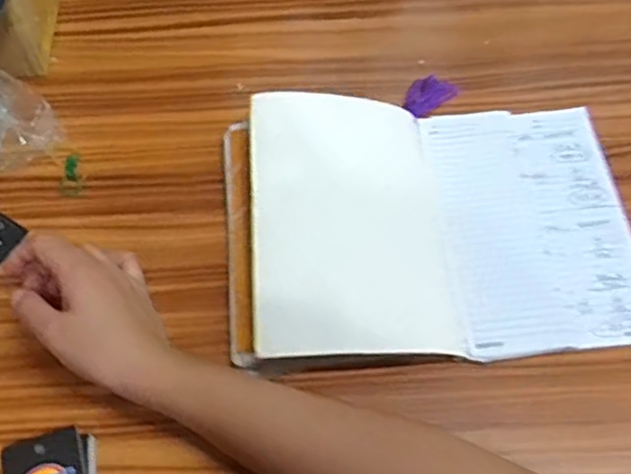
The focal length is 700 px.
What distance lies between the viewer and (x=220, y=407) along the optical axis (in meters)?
0.406

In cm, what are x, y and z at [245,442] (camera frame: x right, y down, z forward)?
(-4.1, 11.9, 40.1)

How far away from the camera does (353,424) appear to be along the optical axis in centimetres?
39.0

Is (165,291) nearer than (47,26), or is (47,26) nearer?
(165,291)

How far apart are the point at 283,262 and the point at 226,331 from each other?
0.063 metres

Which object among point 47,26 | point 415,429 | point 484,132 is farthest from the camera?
point 47,26

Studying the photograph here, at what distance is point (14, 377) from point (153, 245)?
133 mm

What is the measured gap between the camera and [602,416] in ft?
1.466

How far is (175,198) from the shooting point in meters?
0.543

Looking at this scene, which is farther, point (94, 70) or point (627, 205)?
point (94, 70)

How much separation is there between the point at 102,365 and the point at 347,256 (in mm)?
177

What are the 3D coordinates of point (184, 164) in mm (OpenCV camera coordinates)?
(-105, -58, 562)

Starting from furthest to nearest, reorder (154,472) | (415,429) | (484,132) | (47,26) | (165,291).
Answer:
(47,26) > (484,132) > (165,291) > (154,472) > (415,429)

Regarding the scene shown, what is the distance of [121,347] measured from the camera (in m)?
0.421

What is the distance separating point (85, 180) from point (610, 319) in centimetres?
40.2

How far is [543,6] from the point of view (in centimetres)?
63.7

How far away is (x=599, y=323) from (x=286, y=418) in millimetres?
226

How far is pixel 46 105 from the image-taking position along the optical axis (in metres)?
0.566

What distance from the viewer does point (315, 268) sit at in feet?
1.552

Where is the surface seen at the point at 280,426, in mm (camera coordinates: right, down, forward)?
(-20, 108, 398)

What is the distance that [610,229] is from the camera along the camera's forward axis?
1.697ft

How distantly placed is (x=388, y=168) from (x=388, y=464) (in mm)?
228

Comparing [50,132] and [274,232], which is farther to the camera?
[50,132]
